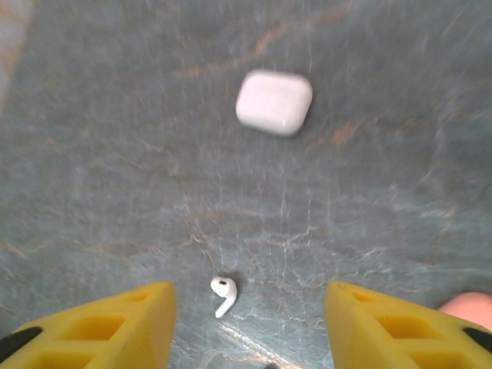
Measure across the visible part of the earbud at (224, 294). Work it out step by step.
Actual span ≈ 2.7 cm
Edges: (222, 277), (227, 310)
Span in pixels = √((227 − 222)² + (310 − 277)²) = 33 px
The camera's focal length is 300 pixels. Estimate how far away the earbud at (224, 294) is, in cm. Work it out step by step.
Depth = focal length × actual span ÷ span in pixels = 300 × 2.7 ÷ 33 = 24.5 cm
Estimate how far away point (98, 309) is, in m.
0.072
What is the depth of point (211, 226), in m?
0.259
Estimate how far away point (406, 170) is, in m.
0.196
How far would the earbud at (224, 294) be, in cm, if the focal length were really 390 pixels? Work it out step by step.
Depth = focal length × actual span ÷ span in pixels = 390 × 2.7 ÷ 33 = 31.9 cm
